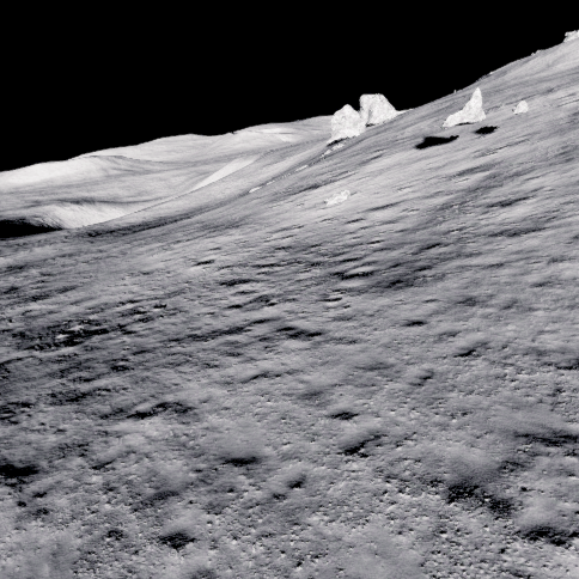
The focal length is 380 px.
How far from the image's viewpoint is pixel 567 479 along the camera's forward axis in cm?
606

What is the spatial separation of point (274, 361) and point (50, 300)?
20.3m

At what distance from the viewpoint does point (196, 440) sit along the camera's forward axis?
8853 millimetres

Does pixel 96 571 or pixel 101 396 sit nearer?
pixel 96 571

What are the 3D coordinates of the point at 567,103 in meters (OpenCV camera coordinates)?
(21.74, -14.49, 31.25)

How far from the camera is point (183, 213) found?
2868 inches

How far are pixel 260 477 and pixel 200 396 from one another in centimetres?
379

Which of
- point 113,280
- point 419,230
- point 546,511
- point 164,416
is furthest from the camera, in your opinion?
point 113,280

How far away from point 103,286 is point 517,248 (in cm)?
2369

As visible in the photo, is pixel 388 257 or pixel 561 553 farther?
pixel 388 257

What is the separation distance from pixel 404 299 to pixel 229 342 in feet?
20.5

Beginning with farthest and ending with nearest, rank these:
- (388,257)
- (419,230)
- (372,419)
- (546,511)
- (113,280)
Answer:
(113,280) > (419,230) > (388,257) > (372,419) > (546,511)

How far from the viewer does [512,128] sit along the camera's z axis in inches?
1191

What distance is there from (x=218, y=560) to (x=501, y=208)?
1816 centimetres

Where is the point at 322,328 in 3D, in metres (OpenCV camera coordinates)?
(1.08, 1.32, 12.77)

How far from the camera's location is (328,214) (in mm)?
26666

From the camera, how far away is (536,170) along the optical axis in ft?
68.6

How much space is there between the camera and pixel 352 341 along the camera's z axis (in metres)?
11.6

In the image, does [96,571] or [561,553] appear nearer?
[561,553]

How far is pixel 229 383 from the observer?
1091 cm

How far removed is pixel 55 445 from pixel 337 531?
7928mm

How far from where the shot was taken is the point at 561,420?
23.4 ft

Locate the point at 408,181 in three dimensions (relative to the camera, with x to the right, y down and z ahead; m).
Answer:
(8.30, -7.52, 27.43)
